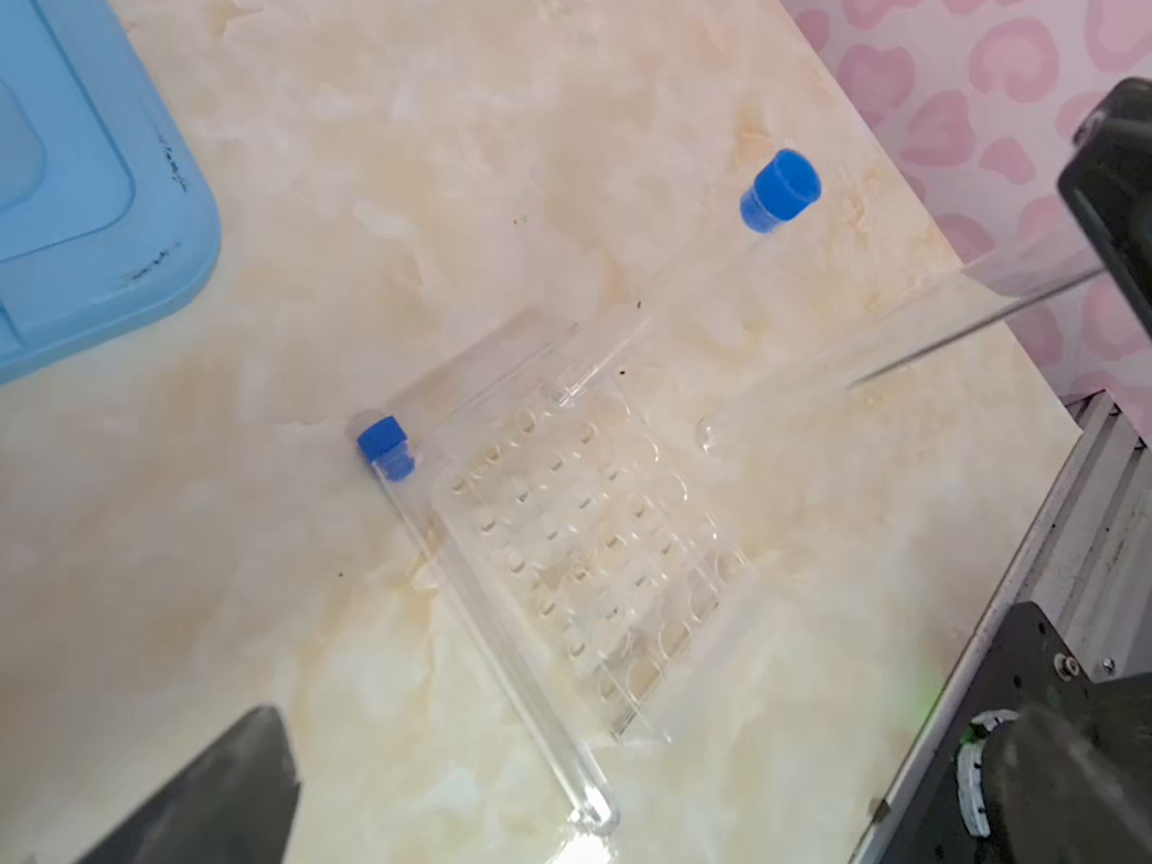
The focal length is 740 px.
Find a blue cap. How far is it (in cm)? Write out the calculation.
Location: (782, 193)
Opposite edges: (748, 226), (810, 163)
Span in pixels = sqrt((810 - 748)**2 + (226 - 163)**2) = 88 px
Actual span ~ 2.3 cm
Distance from the camera = focal length * actual span / span in pixels = 740 * 2.3 / 88 = 19.3 cm
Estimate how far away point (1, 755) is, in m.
0.201
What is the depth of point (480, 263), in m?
0.337
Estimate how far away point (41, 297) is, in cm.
23.4
